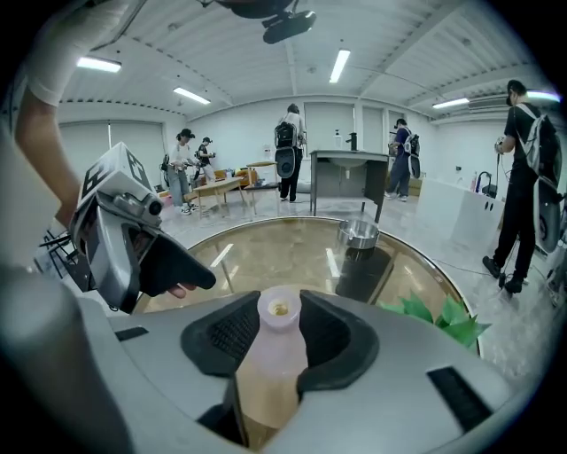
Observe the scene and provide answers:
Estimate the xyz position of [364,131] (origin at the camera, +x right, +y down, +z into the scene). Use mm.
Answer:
(2720, -3039, 3393)

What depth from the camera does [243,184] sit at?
3869 millimetres

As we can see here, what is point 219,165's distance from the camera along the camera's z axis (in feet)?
14.012

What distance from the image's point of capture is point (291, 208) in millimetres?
2016

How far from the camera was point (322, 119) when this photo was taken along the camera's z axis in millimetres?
3428

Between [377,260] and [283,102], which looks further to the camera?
[283,102]

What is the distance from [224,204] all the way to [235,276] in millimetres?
2426

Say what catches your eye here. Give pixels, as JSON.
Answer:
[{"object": "container", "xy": [273, 360]}]

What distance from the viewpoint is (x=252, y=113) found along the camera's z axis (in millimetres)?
3491

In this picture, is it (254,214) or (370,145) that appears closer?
(254,214)

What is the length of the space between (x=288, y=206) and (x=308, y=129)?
10.258 feet

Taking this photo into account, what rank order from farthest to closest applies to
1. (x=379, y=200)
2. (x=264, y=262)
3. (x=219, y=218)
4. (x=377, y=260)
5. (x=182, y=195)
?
(x=182, y=195), (x=219, y=218), (x=379, y=200), (x=264, y=262), (x=377, y=260)

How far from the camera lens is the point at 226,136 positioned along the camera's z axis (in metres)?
3.861

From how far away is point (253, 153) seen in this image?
4029 millimetres

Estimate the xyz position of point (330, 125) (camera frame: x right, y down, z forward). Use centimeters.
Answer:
(154.6, -313.0, 348.0)

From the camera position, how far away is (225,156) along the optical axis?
413.2cm

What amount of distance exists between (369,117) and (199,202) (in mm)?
5404

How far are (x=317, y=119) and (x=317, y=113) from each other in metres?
0.177
